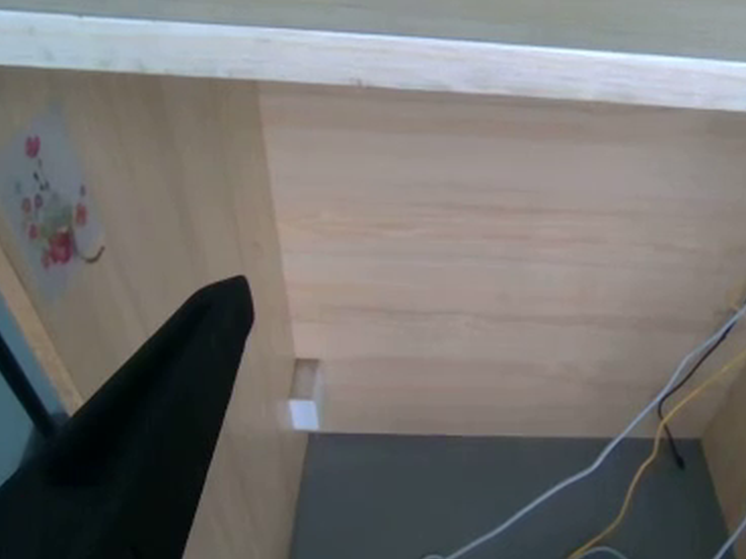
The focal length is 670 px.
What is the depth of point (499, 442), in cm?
113.9
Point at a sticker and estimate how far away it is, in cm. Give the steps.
Pixel: (41, 187)
Edge pixels: (22, 134), (72, 271)
Span in pixels = √((72 - 22)² + (271 - 134)²) = 146 px
Real span ≈ 7.4 cm
Distance = focal length × real span / span in pixels = 670 × 7.4 / 146 = 34.0 cm
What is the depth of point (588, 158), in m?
0.759
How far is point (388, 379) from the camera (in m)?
1.029
